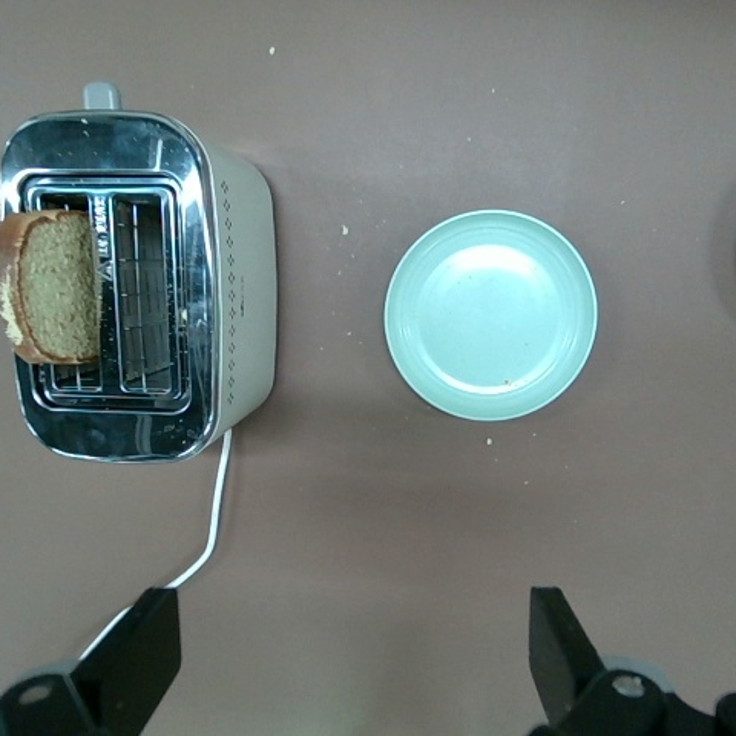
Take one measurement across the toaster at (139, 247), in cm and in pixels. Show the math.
True size ≈ 24.3 cm
Endpoints: (129, 111), (156, 460)
Size in pixels = √((156 - 129)² + (460 - 111)²) = 350 px
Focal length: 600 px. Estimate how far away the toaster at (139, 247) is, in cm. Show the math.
Depth = focal length · true size / size in pixels = 600 · 24.3 / 350 = 41.7 cm
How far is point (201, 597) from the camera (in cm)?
65.5
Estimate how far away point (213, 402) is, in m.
0.43
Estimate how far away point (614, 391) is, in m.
0.59
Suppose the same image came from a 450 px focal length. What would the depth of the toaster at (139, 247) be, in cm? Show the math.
Depth = focal length · true size / size in pixels = 450 · 24.3 / 350 = 31.2 cm
